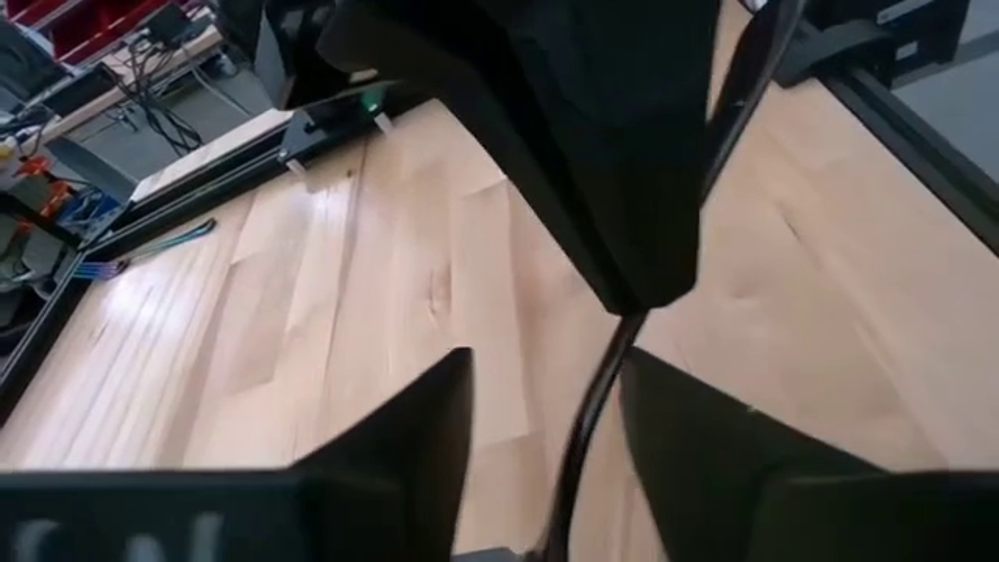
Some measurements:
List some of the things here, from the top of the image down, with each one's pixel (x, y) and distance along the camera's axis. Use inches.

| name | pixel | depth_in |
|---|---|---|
| blue fork | [91, 270] | 23.3 |
| wooden desk | [835, 297] | 8.6 |

